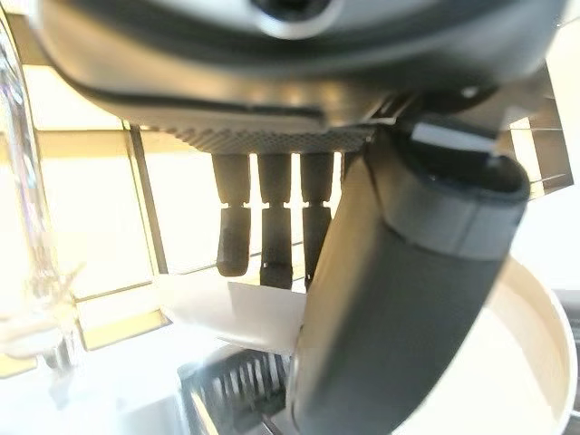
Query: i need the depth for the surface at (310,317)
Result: 7.9 cm
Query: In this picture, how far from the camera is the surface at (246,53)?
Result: 4.6 cm
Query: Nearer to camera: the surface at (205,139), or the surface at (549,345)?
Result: the surface at (205,139)
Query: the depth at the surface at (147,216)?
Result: 46.4 cm
